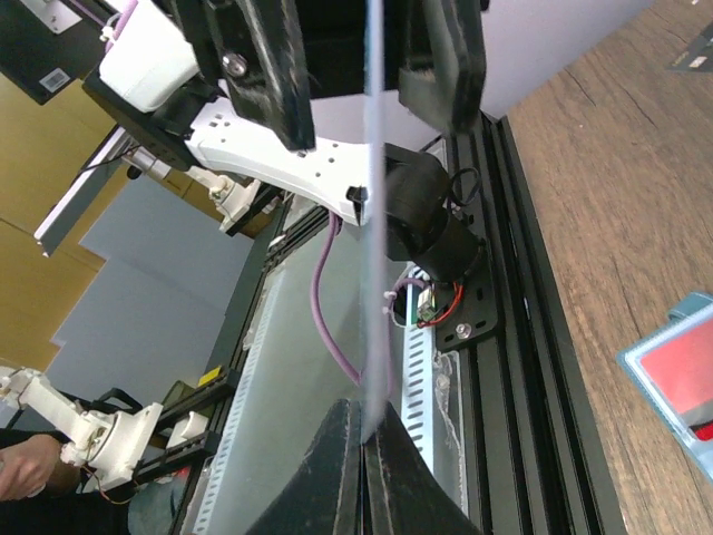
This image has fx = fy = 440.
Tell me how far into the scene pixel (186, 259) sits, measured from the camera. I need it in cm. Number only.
370.1

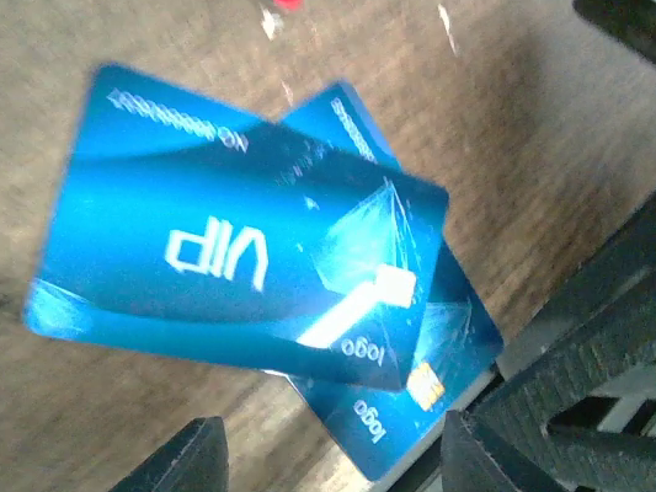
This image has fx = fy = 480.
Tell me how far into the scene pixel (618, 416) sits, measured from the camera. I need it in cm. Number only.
15.2

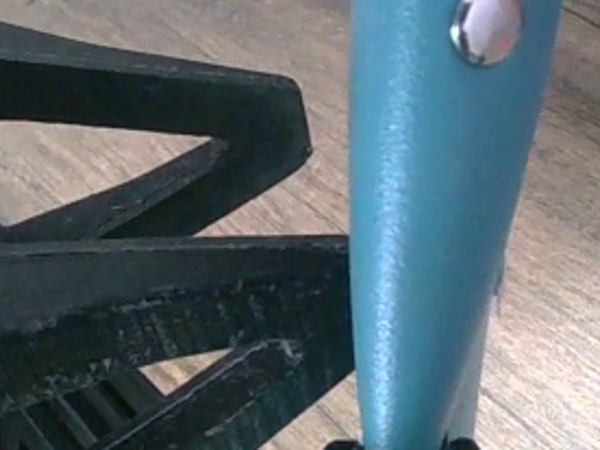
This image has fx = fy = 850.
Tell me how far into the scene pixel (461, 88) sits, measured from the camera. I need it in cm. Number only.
6.7

